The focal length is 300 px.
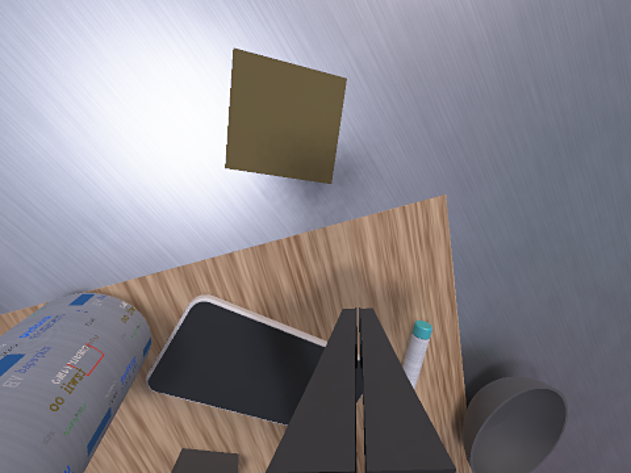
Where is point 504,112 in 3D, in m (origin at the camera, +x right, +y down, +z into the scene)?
(0.152, -0.100, 0.224)

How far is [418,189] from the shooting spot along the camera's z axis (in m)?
0.230

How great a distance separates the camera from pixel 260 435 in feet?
0.861

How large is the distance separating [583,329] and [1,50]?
51.6 centimetres

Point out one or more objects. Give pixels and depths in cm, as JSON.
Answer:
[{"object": "tile", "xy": [283, 118], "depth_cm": 19.4}, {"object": "bowl", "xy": [513, 425], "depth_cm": 30.6}, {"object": "marker", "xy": [417, 350], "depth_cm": 25.1}, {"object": "phone", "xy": [238, 361], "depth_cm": 23.2}, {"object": "can", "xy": [42, 389], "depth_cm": 13.7}]

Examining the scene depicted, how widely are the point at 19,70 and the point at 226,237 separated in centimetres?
13.0

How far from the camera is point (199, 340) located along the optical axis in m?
0.223

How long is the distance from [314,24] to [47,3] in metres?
0.134

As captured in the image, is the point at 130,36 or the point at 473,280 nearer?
the point at 130,36

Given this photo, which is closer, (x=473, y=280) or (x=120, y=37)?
(x=120, y=37)

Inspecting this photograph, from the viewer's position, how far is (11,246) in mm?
199

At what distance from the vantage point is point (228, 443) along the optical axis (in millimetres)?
259

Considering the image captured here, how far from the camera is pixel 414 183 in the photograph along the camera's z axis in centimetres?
22.8

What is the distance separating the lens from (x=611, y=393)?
13.68 inches

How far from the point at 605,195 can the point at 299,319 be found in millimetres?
318

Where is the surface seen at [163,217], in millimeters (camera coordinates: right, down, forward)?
(-93, -12, 207)

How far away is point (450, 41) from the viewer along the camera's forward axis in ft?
0.671
